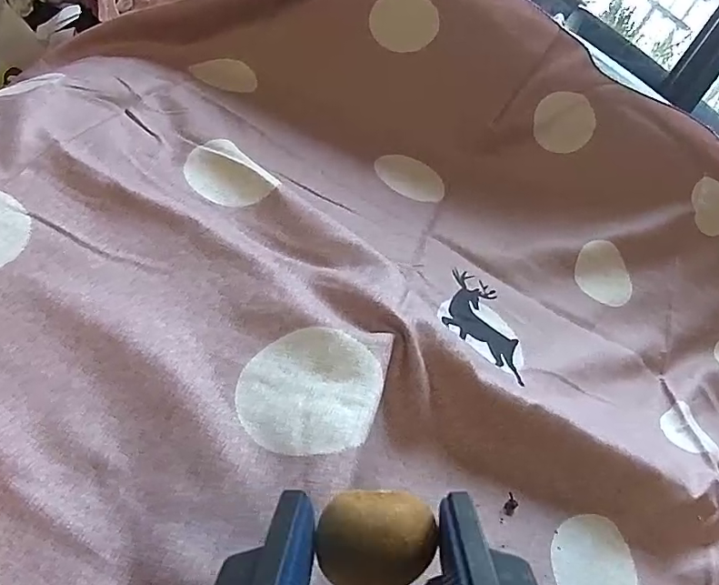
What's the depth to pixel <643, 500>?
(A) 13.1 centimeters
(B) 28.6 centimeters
B
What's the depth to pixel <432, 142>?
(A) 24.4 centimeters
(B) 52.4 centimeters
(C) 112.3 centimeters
B
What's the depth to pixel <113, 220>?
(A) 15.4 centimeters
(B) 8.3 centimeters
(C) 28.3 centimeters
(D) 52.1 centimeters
C
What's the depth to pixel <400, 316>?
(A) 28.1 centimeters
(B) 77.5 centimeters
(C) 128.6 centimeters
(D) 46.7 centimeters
A
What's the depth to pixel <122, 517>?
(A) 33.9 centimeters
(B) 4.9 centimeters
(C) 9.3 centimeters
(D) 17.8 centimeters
D
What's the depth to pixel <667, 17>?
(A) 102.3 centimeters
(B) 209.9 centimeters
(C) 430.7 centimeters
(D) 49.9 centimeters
A
